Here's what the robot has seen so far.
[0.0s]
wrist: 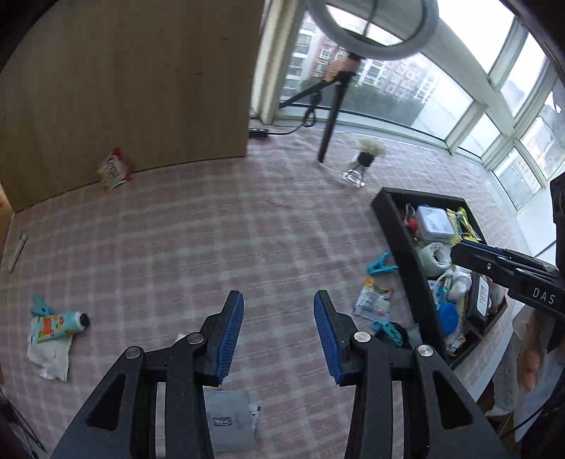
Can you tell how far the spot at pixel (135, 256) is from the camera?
231 mm
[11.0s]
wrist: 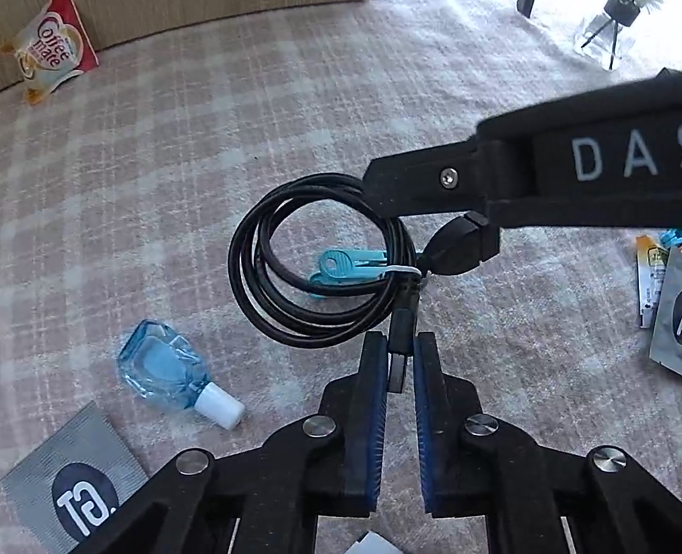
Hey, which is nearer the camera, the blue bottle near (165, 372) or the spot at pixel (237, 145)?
the blue bottle near (165, 372)
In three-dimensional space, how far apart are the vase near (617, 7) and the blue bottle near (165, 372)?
384 mm
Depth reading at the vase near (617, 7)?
221 mm
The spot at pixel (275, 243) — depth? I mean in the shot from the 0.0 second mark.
285 mm
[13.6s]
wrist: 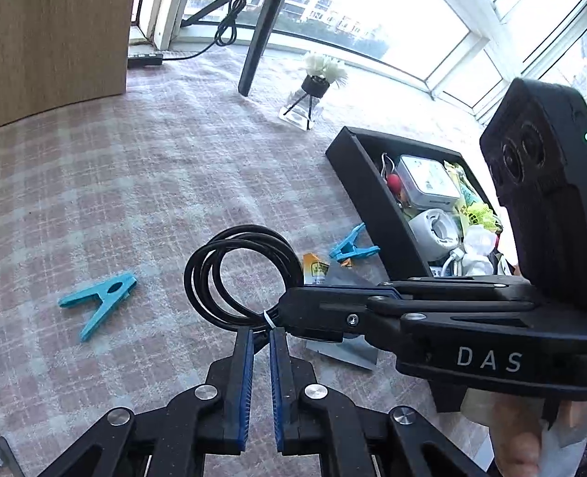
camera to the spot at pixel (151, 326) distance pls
158 mm
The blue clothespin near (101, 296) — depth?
141 mm
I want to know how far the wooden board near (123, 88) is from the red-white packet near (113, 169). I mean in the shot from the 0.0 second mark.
130 mm
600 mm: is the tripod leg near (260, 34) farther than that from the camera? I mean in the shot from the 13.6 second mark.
no
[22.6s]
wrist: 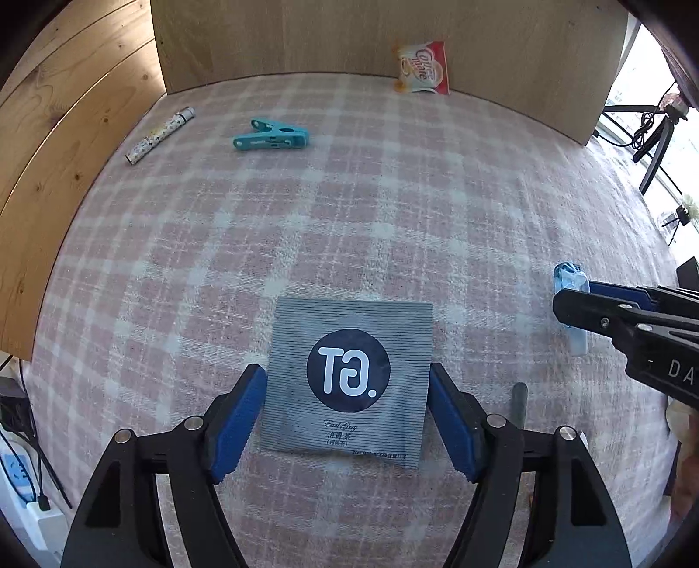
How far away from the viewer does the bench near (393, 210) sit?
147 mm
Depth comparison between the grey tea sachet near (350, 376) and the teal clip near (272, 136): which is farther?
the teal clip
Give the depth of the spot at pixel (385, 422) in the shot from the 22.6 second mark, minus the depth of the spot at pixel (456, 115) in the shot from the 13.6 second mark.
-815 mm
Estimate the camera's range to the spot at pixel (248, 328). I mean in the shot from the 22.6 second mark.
125 mm
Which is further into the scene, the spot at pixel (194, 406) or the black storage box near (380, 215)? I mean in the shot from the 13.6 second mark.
the black storage box near (380, 215)
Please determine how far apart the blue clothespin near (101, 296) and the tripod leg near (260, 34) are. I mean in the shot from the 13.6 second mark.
319 mm
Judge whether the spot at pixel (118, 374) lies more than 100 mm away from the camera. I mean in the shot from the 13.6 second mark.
yes
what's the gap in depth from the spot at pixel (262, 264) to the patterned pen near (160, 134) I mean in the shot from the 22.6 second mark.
40 mm
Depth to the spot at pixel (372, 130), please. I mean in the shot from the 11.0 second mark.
214 mm
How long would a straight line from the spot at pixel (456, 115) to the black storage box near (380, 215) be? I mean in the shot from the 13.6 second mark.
974 mm
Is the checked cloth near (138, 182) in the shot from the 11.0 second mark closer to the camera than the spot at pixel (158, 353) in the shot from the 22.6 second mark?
no
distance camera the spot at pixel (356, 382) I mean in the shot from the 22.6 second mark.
109 mm
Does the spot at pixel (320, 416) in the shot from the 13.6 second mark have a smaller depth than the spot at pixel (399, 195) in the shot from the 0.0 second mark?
yes
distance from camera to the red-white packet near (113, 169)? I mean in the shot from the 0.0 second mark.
256 mm
